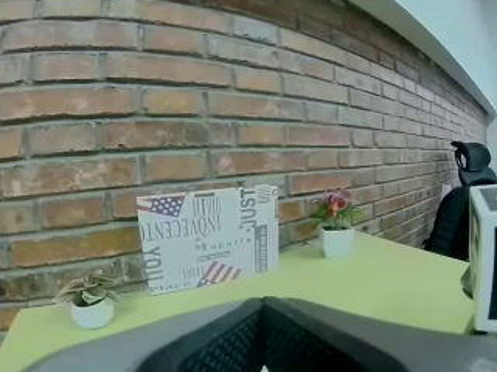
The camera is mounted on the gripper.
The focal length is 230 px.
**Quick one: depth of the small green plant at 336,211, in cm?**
48 cm

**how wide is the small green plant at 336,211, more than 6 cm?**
yes

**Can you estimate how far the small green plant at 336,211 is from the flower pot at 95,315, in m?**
0.46 m

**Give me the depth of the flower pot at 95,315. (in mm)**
260 mm

